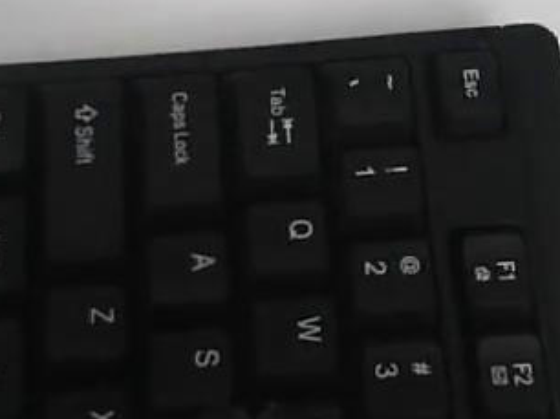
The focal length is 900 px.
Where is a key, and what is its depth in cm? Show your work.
Pixel: (85, 125)
Edge pixels: (46, 173), (121, 173)
Size in the image = 121 − 46 = 75 px
Physical size ≈ 1.4 cm
Distance = focal length × physical size / size in the image = 900 × 1.4 / 75 = 16.8 cm
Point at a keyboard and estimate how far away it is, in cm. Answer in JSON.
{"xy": [341, 229], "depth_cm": 16.9}
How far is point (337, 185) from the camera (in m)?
0.171
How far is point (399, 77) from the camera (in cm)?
17.7
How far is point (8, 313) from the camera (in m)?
0.167
